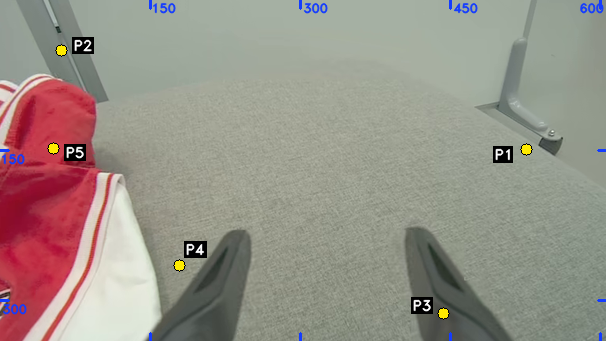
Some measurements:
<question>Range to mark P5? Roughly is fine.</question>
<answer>about 26 cm</answer>
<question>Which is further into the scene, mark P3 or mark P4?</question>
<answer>mark P4</answer>
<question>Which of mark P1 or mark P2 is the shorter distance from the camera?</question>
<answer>mark P1</answer>
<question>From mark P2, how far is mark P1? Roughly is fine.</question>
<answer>about 70 cm</answer>
